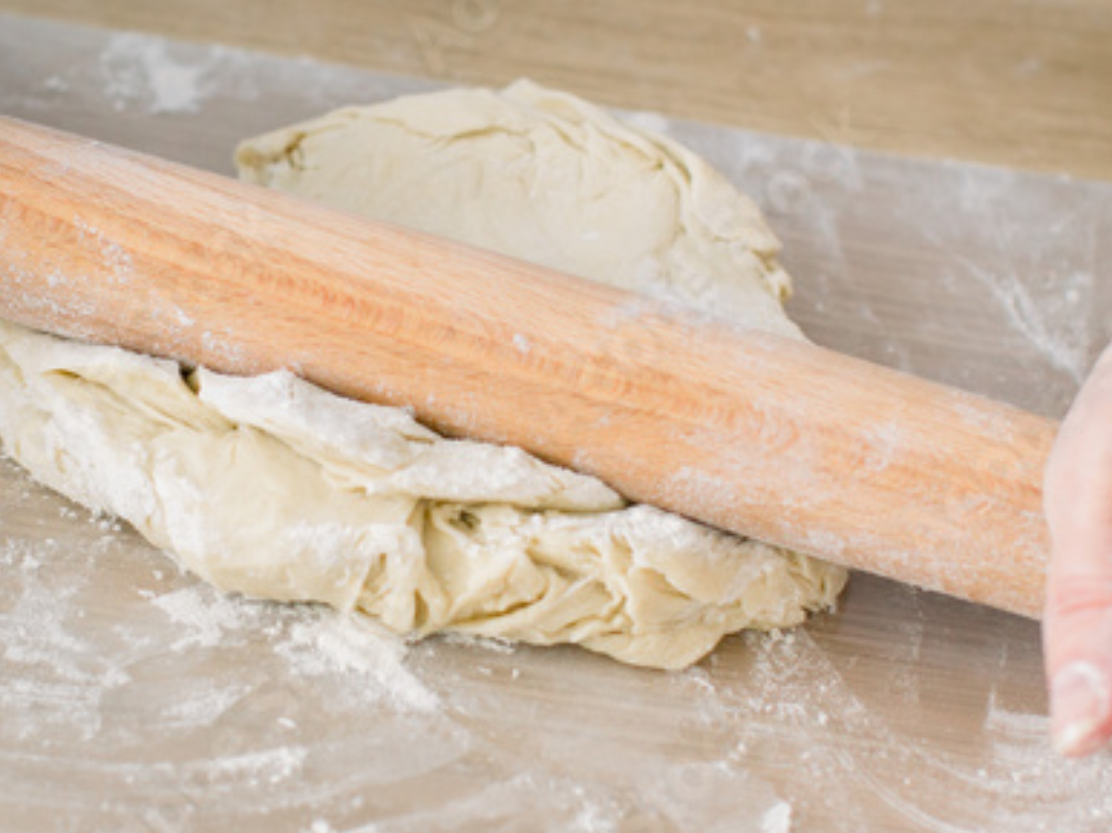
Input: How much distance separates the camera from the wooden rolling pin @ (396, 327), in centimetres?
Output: Maybe 63.8 cm.
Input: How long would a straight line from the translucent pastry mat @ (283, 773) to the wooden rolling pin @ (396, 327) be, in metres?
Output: Straight line: 0.106 m.
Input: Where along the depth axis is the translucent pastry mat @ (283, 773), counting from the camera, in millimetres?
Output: It's about 612 mm away.
